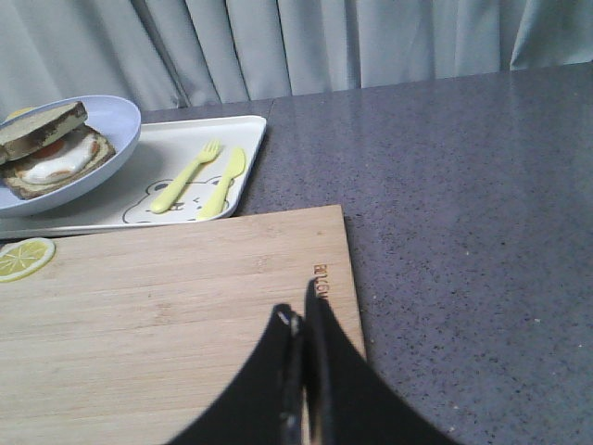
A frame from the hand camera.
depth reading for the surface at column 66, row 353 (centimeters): 31.7
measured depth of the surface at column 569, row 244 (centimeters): 36.3
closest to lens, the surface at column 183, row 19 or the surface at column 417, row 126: surface at column 417, row 126
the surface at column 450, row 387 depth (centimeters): 27.4
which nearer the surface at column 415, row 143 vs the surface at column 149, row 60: surface at column 415, row 143
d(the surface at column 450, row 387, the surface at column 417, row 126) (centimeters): 38.1
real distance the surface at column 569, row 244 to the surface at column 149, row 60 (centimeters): 63.2
